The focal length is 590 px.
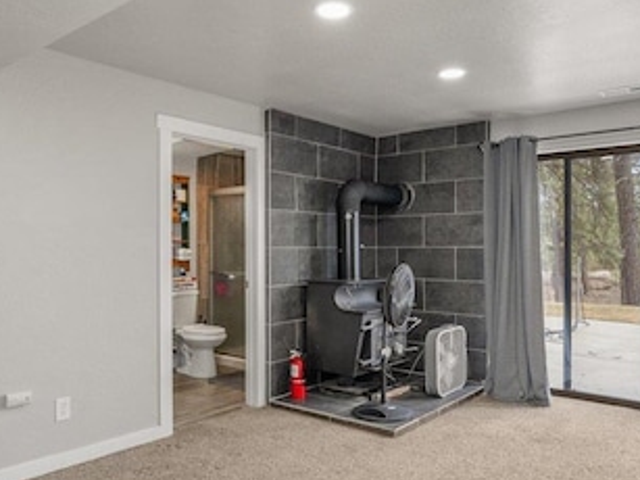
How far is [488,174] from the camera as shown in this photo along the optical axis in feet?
15.4

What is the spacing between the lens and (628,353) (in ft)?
14.6

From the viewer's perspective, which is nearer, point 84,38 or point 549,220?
point 84,38

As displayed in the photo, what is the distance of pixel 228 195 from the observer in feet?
19.7

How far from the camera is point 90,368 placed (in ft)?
10.8

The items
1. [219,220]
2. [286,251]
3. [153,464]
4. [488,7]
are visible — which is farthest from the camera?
[219,220]

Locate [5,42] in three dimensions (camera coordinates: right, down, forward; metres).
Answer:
(-1.28, -0.80, 2.40)

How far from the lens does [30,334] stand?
121 inches

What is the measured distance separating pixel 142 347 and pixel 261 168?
1595 mm

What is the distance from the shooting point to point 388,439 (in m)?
3.62

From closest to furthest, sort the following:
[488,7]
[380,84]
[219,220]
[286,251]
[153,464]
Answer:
[488,7] < [153,464] < [380,84] < [286,251] < [219,220]

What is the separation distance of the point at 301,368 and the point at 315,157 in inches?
67.5

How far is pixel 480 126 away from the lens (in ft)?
16.0

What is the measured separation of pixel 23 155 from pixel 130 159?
62 centimetres

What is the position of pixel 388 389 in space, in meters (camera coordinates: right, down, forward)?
(0.54, 1.17, 4.55)

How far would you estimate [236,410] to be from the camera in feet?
14.0

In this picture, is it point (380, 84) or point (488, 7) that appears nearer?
point (488, 7)

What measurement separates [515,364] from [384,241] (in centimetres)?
163

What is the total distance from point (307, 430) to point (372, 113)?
2.42 m

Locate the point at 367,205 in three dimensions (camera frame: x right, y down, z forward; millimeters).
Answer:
(421, -299, 5195)

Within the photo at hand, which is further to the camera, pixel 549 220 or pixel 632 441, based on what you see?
pixel 549 220

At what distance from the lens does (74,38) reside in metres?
2.97

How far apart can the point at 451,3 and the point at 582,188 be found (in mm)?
2618
